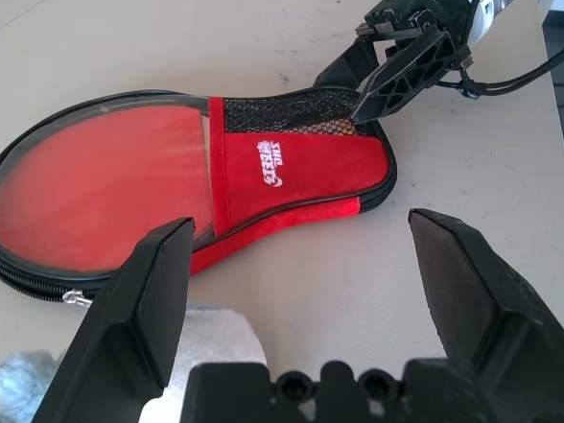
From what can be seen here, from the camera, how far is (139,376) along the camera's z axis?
0.082m

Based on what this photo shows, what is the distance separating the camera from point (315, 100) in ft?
1.033

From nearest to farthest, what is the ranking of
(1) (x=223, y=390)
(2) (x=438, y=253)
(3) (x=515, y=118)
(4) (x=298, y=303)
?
(1) (x=223, y=390), (2) (x=438, y=253), (4) (x=298, y=303), (3) (x=515, y=118)

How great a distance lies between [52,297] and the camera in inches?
8.66

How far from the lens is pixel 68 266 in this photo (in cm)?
23.1

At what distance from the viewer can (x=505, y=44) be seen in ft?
1.308

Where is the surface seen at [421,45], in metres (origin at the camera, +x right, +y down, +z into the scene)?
(0.098, -0.117, 0.265)

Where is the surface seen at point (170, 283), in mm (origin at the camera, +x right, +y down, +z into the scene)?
(-30, 19, 99)

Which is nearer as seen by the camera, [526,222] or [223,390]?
[223,390]

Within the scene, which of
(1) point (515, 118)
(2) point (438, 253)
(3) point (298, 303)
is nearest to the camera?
(2) point (438, 253)

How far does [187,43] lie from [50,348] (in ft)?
1.090

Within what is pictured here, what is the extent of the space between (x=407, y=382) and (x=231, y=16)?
18.66 inches

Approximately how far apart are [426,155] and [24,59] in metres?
0.411

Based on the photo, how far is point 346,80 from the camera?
33.3 cm

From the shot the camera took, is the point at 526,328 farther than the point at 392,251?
No

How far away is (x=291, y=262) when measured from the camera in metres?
0.236

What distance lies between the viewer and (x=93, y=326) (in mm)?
74

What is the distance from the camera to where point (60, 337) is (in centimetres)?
20.7

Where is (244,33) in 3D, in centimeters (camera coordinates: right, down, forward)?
(-4.3, -20.2, 42.4)

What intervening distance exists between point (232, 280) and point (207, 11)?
37.1 centimetres

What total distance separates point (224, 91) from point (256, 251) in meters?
0.182

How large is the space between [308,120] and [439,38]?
10.7 centimetres
